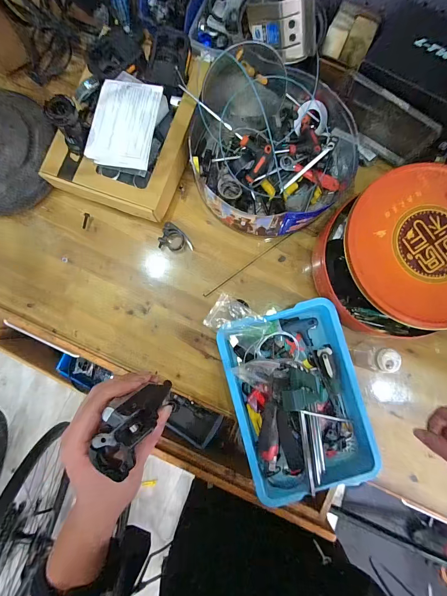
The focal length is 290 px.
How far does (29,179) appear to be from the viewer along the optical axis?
0.556 meters

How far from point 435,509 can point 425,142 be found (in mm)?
693

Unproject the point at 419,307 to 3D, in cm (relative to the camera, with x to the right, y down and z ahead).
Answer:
(31.8, 1.6, 46.5)

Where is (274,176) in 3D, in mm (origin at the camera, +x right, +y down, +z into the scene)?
(105, -250, 591)

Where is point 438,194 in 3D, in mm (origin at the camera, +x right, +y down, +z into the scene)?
(365, -176, 487)

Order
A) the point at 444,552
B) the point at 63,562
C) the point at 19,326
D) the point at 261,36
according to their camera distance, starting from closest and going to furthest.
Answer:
the point at 63,562 → the point at 261,36 → the point at 19,326 → the point at 444,552

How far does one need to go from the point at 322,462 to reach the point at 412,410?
205mm

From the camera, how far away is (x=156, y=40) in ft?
1.748

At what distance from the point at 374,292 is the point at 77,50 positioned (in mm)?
770

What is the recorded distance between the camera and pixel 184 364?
54.9 centimetres

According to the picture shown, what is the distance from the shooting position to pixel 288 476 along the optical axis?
0.502 m

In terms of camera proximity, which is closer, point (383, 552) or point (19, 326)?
point (19, 326)

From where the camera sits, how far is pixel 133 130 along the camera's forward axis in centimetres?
49.6

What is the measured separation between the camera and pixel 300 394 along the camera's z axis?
477 millimetres

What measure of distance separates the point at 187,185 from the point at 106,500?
1.714ft

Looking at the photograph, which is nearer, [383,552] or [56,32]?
[56,32]

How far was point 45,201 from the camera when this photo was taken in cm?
56.9

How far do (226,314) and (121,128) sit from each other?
14.64 inches

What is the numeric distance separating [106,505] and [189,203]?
498 mm

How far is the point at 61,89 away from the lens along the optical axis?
2.055ft

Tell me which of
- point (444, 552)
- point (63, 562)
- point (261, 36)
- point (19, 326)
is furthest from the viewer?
point (444, 552)

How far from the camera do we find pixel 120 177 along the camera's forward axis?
53.5cm

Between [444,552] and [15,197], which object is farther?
[444,552]
